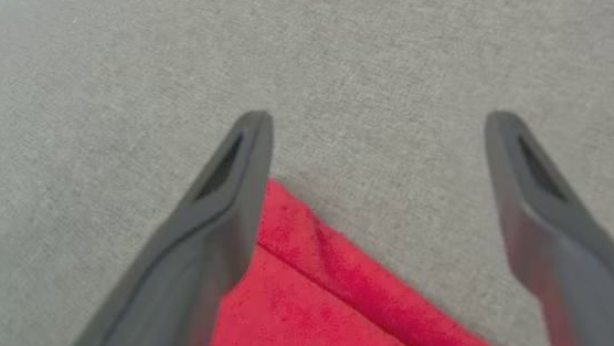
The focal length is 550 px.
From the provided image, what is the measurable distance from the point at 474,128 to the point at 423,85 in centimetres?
3.8

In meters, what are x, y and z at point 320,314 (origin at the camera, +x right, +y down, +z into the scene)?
(0.006, 0.052, 0.210)

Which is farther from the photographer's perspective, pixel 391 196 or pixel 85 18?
pixel 85 18

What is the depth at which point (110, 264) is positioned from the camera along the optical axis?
30.3 cm

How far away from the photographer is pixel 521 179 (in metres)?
0.086

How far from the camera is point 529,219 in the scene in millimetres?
81

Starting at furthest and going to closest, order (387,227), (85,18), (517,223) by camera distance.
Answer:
(85,18)
(387,227)
(517,223)

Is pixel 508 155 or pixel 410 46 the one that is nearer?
pixel 508 155

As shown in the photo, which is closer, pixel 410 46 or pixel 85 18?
pixel 410 46

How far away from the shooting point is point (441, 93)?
0.261m

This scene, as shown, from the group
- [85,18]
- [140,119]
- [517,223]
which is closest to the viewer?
[517,223]

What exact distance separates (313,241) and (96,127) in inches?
7.62

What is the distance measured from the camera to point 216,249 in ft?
0.279

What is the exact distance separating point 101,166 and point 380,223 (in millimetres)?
186

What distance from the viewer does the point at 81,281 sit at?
0.310 meters

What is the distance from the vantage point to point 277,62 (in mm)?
320

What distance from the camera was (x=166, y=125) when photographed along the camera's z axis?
1.094ft

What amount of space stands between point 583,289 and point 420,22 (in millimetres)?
242

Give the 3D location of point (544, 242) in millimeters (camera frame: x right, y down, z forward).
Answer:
(35, 10, 78)

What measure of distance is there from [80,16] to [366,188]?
12.52 inches

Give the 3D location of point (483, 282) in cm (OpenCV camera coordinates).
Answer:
(6.9, 4.2, 21.1)

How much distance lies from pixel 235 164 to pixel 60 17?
436 mm

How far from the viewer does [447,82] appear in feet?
0.860
